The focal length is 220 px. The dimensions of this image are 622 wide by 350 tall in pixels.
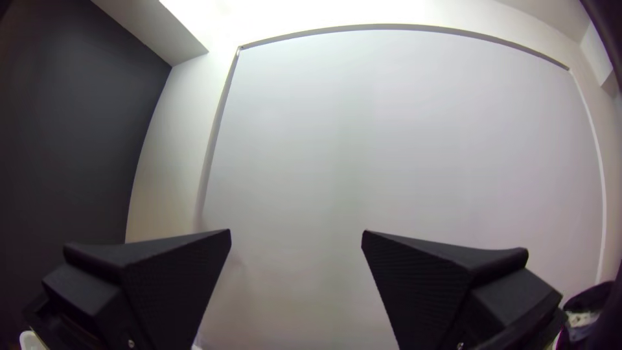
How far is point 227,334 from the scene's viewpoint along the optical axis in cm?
65.1

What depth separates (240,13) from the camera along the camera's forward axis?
1.040 m

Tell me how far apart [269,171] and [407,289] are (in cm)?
68.3

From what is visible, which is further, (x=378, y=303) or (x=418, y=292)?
(x=378, y=303)

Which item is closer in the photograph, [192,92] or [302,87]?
[302,87]

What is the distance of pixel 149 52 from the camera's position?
0.945 m

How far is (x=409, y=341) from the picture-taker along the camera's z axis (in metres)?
0.061

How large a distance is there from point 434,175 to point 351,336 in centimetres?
53.8

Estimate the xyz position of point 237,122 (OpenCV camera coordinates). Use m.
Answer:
(-0.226, -0.222, 0.831)

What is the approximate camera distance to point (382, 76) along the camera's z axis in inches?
26.58

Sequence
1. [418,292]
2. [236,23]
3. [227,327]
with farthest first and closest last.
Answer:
[236,23] → [227,327] → [418,292]

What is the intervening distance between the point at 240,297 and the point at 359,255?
41.9 centimetres

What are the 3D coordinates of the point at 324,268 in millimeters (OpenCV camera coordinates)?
(84, 259, 612)

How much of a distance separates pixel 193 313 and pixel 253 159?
71.5 centimetres

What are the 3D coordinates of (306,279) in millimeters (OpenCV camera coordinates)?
(32, 300, 620)

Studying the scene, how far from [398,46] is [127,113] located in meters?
1.304

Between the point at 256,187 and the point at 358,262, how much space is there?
0.402 m

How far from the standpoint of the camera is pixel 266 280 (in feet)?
2.153

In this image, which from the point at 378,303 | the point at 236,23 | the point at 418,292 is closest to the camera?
the point at 418,292

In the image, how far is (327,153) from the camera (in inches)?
26.82

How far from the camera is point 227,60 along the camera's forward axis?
36.96 inches

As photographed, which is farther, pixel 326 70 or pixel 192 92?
pixel 192 92

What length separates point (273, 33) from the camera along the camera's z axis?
885 mm
